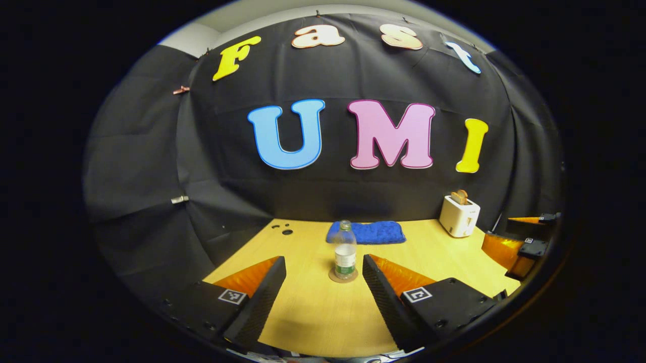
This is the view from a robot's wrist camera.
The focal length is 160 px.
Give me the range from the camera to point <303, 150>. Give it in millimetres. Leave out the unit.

615

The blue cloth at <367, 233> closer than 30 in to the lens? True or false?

true

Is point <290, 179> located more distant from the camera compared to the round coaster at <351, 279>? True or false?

true

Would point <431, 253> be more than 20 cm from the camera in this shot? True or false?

true

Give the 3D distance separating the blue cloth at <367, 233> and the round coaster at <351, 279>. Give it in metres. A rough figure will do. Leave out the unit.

0.27

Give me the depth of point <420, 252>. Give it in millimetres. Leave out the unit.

472

